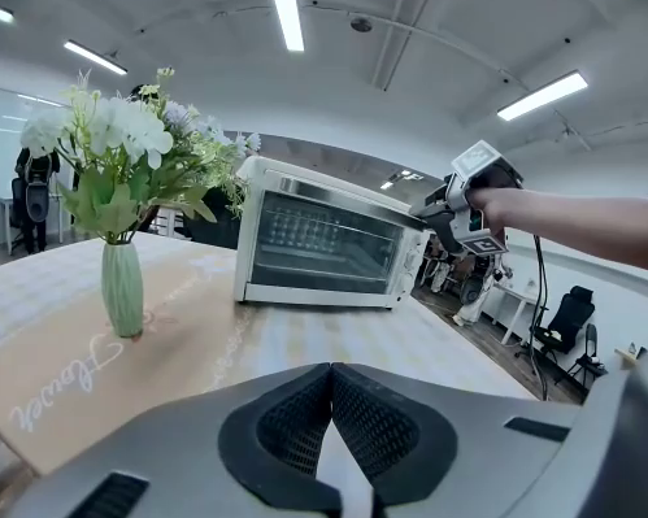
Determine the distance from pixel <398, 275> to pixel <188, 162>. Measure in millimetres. 464
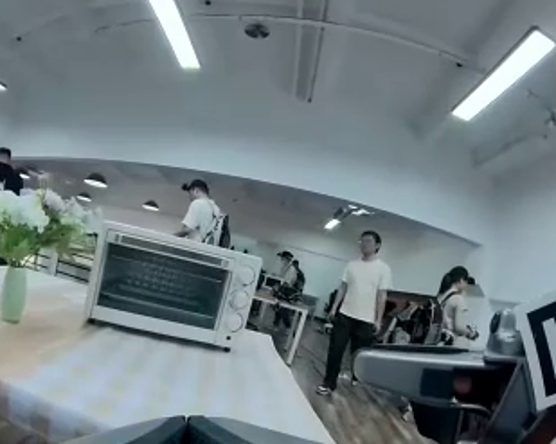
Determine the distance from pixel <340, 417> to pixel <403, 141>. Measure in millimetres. 3842
